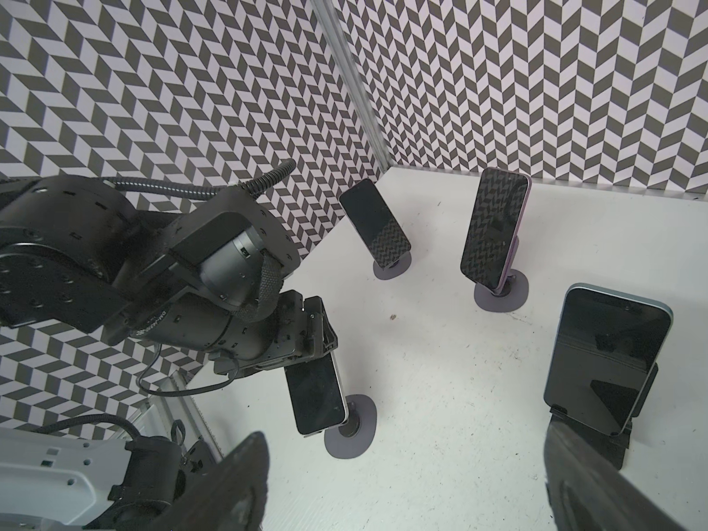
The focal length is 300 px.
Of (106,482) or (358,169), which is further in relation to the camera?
(358,169)

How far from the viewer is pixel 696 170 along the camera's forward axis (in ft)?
1.236

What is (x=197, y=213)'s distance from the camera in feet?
0.717

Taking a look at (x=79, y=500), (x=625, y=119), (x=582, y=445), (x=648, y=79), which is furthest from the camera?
(x=625, y=119)

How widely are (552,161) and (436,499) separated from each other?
0.560 m

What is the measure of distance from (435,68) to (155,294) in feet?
1.932

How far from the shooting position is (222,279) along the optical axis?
218mm

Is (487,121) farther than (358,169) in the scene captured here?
No

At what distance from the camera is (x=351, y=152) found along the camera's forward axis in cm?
81.6

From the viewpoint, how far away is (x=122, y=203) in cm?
23.5

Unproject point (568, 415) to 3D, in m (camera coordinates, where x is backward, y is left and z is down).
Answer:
(-0.274, -0.223, 0.146)

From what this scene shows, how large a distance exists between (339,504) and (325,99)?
2.466 ft

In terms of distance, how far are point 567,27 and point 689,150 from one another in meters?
0.241

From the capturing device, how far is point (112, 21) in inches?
20.39

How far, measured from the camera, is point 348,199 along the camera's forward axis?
530 millimetres

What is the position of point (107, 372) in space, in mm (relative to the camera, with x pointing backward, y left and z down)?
(-628, 463, 194)

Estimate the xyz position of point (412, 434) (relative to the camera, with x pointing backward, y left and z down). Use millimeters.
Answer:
(-373, -78, 209)

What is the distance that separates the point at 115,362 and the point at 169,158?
0.379 metres

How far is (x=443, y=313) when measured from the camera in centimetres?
46.9

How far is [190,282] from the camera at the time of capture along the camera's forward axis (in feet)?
0.719

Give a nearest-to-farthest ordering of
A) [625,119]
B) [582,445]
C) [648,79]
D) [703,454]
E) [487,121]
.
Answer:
[582,445] → [703,454] → [648,79] → [625,119] → [487,121]

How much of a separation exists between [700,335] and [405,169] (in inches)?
26.45
